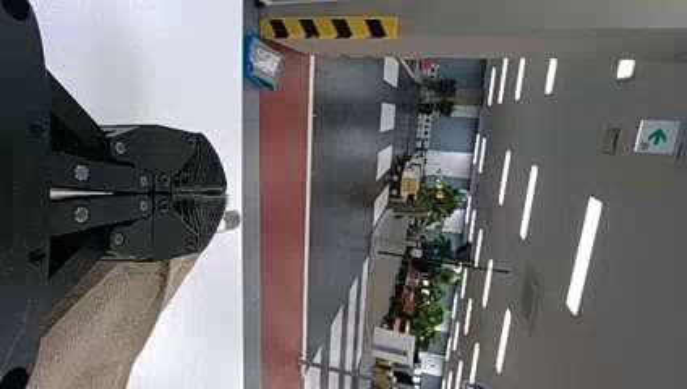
Relative to the camera, is point x=530, y=230 farther off than point x=470, y=67? Answer in JSON. -> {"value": false}
Out of point x=373, y=182 and point x=274, y=78, which is closer in? Answer in JSON. -> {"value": "point x=274, y=78"}
I need to know which of point x=613, y=227 and point x=334, y=274 is farther from the camera. Answer in JSON. -> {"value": "point x=334, y=274"}
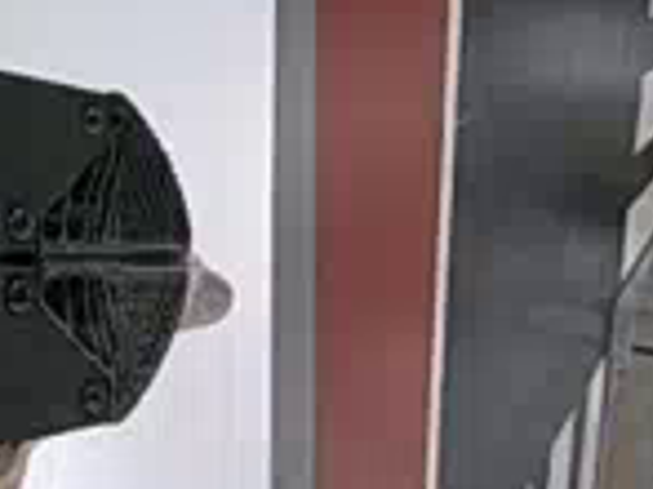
Relative to the camera, is point x=597, y=255 farther off than point x=206, y=140? Answer in JSON. -> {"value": true}
Out of point x=410, y=100 and point x=282, y=162, which is closer in? Answer in JSON. -> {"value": "point x=282, y=162"}
I need to know which of point x=317, y=282 and point x=517, y=60 is farther from the camera. Answer in JSON. -> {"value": "point x=517, y=60"}
